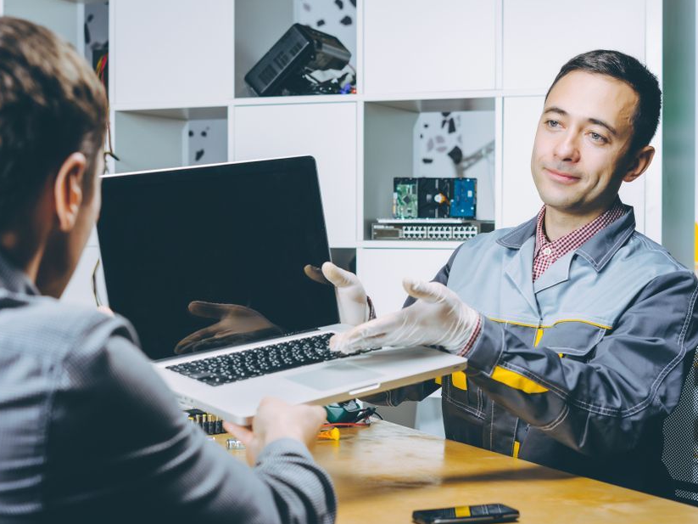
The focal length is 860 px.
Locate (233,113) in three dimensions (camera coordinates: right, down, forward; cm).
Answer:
(-35, -45, 264)

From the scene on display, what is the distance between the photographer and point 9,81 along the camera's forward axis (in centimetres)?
65

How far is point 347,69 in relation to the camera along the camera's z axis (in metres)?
2.86

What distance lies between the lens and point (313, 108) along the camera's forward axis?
8.42 ft

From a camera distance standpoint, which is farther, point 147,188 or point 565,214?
point 565,214

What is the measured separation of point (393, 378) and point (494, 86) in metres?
1.44

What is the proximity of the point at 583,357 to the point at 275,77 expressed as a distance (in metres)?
1.48

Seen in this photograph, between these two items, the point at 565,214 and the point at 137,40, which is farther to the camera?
the point at 137,40

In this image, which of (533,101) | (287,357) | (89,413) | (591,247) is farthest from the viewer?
(533,101)

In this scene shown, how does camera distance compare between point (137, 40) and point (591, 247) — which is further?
point (137, 40)

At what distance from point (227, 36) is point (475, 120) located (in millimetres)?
840

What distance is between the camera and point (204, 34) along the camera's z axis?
2.67 metres

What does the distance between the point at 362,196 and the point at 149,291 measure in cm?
122

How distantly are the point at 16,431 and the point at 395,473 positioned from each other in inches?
33.2

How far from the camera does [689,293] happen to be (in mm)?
1513

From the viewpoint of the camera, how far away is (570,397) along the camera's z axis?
4.36 ft

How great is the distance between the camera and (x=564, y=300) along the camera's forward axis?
1629 millimetres

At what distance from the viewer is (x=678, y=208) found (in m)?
2.52

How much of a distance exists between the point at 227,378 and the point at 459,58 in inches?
58.7

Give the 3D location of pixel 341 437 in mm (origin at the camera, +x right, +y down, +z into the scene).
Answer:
(-14, 330, 1612)

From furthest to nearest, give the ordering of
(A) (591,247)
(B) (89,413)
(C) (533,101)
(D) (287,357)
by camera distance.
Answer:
(C) (533,101)
(A) (591,247)
(D) (287,357)
(B) (89,413)

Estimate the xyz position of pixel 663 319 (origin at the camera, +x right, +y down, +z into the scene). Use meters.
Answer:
(0.54, 0.10, 1.46)

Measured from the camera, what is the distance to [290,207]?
151cm
